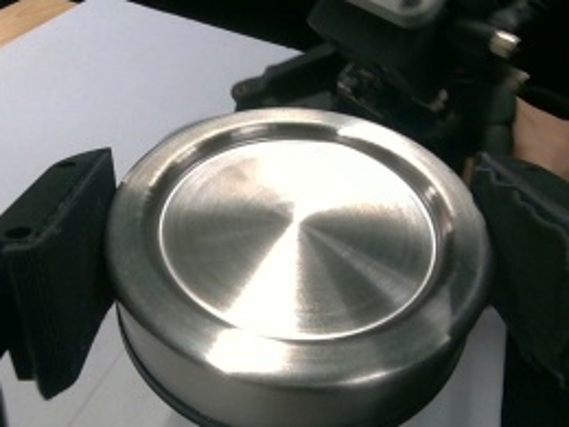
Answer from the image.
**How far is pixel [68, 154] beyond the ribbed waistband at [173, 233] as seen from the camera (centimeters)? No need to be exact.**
I don't see a ribbed waistband.

